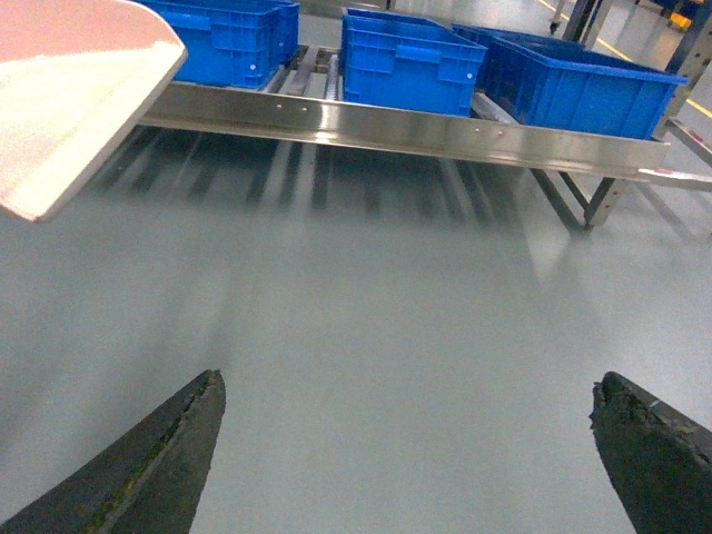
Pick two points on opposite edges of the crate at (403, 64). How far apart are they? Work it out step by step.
Physical span ≈ 30.7 cm
Opposite edges: (346, 57), (476, 75)
Apparent span = √((476 - 346)² + (75 - 57)²) = 131 px
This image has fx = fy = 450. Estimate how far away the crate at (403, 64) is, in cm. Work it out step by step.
Depth = focal length · physical span / apparent span = 450 · 30.7 / 131 = 105.5 cm
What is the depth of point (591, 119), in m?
1.10
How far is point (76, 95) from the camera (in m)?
0.30
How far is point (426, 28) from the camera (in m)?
1.39
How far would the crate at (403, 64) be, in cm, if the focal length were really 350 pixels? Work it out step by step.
Depth = focal length · physical span / apparent span = 350 · 30.7 / 131 = 82.0 cm
